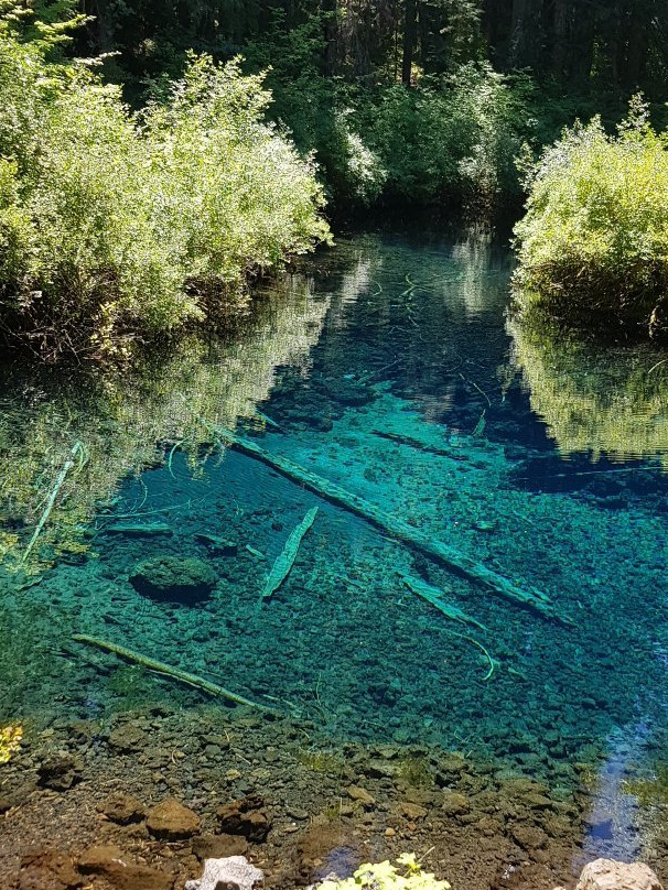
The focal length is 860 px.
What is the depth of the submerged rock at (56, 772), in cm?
484.8
